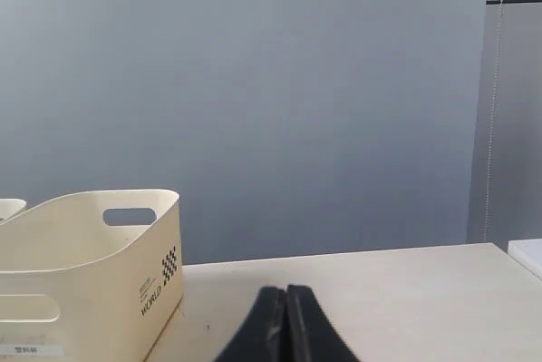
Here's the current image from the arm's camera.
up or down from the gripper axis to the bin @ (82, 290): Down
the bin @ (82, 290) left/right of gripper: Left
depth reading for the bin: 389 mm
